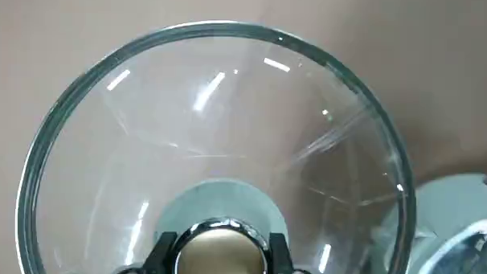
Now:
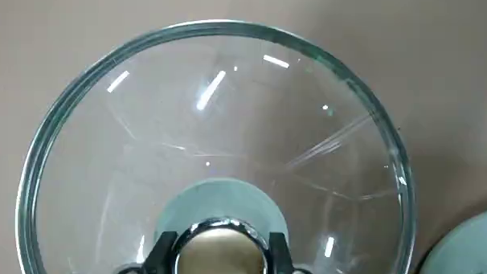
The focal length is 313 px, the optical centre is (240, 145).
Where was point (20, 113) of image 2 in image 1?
[29, 80]
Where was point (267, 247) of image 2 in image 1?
moved
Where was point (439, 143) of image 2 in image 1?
[397, 116]
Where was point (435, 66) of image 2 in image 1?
[394, 47]
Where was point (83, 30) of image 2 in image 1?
[85, 7]
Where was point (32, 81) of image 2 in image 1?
[40, 51]
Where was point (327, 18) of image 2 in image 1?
[299, 1]
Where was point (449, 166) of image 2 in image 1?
[406, 138]
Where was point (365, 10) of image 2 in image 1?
out of view
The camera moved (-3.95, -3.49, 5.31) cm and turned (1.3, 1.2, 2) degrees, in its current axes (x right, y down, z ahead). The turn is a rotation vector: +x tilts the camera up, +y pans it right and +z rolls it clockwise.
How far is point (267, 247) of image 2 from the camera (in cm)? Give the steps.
Same point in image 1: it moved, so can't triangulate
Depth by eye ≈ 13.2 cm
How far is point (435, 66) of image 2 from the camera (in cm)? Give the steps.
Same point in image 1: (394, 47)
Lens distortion: small
Without the rotation = (394, 47) rotated by (-1.3, -1.2, -2) degrees = (382, 51)
Disparity in x = 382 - 435 = -53 px
Pixels from centre = 382 - 240 = 142 px
Depth = (focal length × move right - pixels from centre × move ahead) / disparity = (313 × (-3.95) - 142 × 5.31) / (-53) = (-1236.35 - 754.02) / (-53) = -1990.37 / (-53) = 37.6 cm
